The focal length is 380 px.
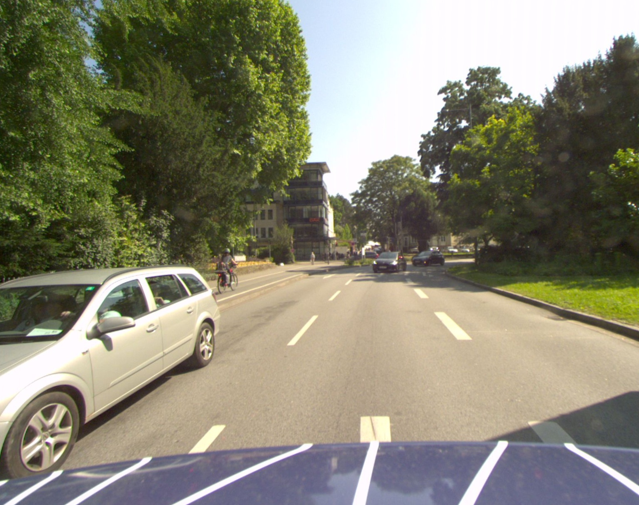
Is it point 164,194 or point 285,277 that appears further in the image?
point 285,277

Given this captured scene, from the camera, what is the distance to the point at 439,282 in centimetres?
1845

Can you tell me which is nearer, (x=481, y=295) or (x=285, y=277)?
(x=481, y=295)

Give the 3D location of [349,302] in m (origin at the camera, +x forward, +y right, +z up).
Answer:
(12.43, 1.09, -1.65)

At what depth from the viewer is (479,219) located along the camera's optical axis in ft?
82.6

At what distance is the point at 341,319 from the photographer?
952 cm

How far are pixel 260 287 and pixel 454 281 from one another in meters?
9.73

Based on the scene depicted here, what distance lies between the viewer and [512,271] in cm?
1682

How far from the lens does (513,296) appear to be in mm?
11328

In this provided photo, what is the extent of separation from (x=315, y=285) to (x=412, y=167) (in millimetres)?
57067

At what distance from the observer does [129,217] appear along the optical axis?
53.3 feet

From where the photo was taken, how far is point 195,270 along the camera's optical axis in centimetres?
2112

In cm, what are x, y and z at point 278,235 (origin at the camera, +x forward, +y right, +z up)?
(7197, -693, 315)

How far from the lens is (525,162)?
64.4ft

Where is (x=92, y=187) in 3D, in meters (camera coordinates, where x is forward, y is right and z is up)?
(12.45, -6.58, 1.94)

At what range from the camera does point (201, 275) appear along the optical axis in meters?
21.9

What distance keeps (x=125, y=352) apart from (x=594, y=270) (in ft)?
53.0

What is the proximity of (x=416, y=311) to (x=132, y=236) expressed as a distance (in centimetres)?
1170

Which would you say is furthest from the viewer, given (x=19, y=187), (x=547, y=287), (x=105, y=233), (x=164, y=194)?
(x=164, y=194)

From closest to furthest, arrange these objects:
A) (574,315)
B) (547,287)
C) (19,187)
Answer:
(574,315)
(19,187)
(547,287)

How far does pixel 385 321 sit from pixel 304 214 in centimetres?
6781

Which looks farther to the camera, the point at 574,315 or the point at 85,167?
the point at 85,167

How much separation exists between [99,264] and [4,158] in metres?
4.84
